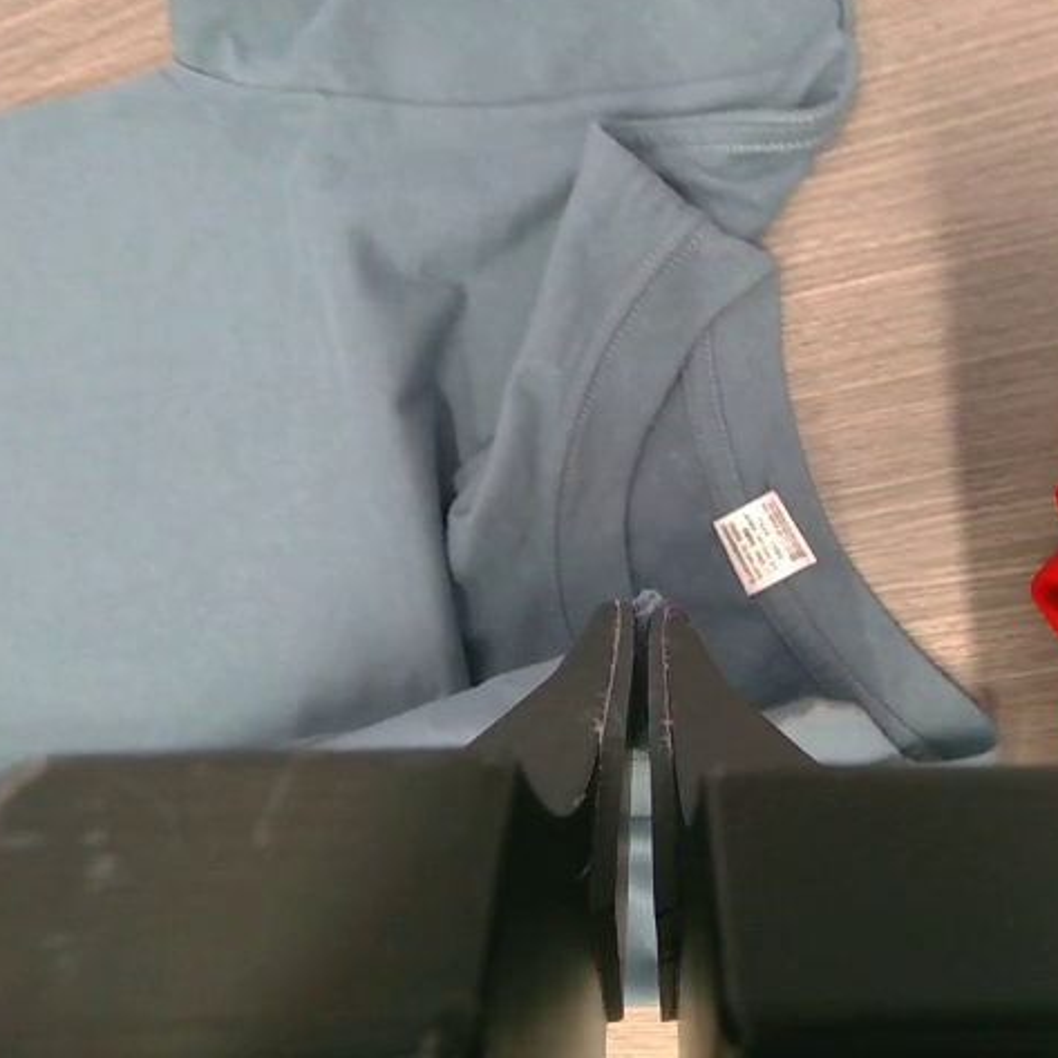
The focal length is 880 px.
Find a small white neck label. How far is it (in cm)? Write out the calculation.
Position in the image: (768, 549)
Edges: (743, 505), (783, 580)
Size in pixels = √((783 - 743)² + (580 - 505)²) = 85 px
Physical size ≈ 2.7 cm
Distance = focal length × physical size / size in pixels = 880 × 2.7 / 85 = 28.0 cm
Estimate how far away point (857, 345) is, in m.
0.269
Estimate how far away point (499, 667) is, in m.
0.309
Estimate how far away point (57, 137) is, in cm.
32.4
